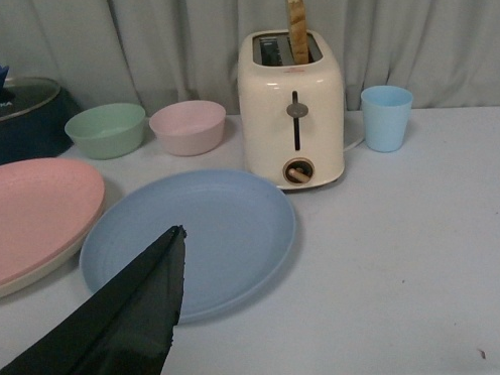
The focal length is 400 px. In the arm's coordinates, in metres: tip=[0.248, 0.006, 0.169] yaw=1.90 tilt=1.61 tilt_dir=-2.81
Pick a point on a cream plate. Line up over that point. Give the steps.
Cream plate: pixel (5, 289)
Where the gripper would land: below the image
Error right in the image ≈ -0.304 m
Error up in the image ≈ 0.195 m
Image right, in the arm's axes = (cos(yaw), sin(yaw)) = (cos(1.90), sin(1.90)) = (-0.323, 0.946)
Image up, in the arm's axes = (-sin(yaw), cos(yaw)) = (-0.946, -0.323)
Move = error right × image right + error up × image up = -0.304 × (-0.323, 0.946) + 0.195 × (-0.946, -0.323) = (-0.086, -0.351) m
New position = tip + move = (0.248, 0.006) + (-0.086, -0.351) = (0.162, -0.345) m
Distance to move = √((-0.086)² + (-0.351)²) = 0.361 m
Lined up before moving (within 0.02 m)? 0.361 ≥ 0.02, so no
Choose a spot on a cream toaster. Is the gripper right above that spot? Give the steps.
Cream toaster: pixel (290, 124)
Where the gripper would land: below the image
Error right in the image ≈ -0.026 m
Error up in the image ≈ 0.352 m
Image right, in the arm's axes = (cos(yaw), sin(yaw)) = (cos(1.90), sin(1.90)) = (-0.323, 0.946)
Image up, in the arm's axes = (-sin(yaw), cos(yaw)) = (-0.946, -0.323)
Move = error right × image right + error up × image up = -0.026 × (-0.323, 0.946) + 0.352 × (-0.946, -0.323) = (-0.325, -0.138) m
New position = tip + move = (0.248, 0.006) + (-0.325, -0.138) = (-0.077, -0.132) m
Distance to move = √((-0.325)² + (-0.138)²) = 0.353 m
Lined up (within 0.02 m)? 0.353 ≥ 0.02, so no
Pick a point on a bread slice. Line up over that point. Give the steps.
Bread slice: pixel (296, 28)
Where the gripper would land: below the image
Error right in the image ≈ -0.016 m
Error up in the image ≈ 0.439 m
Image right, in the arm's axes = (cos(yaw), sin(yaw)) = (cos(1.90), sin(1.90)) = (-0.323, 0.946)
Image up, in the arm's axes = (-sin(yaw), cos(yaw)) = (-0.946, -0.323)
Move = error right × image right + error up × image up = -0.016 × (-0.323, 0.946) + 0.439 × (-0.946, -0.323) = (-0.410, -0.157) m
New position = tip + move = (0.248, 0.006) + (-0.410, -0.157) = (-0.162, -0.151) m
Distance to move = √((-0.410)² + (-0.157)²) = 0.439 m
Lined up before moving (within 0.02 m)? 0.439 ≥ 0.02, so no
